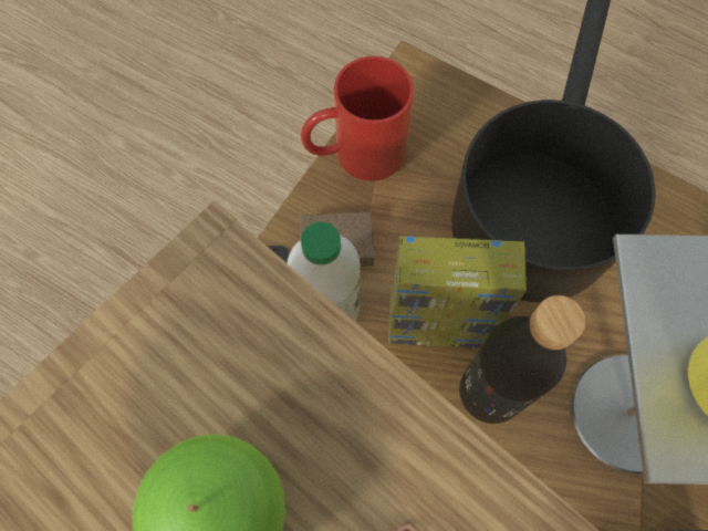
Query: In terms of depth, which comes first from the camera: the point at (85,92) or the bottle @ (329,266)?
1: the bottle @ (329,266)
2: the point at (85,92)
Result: 1
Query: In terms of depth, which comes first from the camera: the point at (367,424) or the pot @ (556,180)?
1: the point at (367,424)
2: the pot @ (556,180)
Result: 1
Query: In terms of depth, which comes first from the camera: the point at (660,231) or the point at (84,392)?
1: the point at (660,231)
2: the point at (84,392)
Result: 2
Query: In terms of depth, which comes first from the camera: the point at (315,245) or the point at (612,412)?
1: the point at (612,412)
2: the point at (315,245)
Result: 2
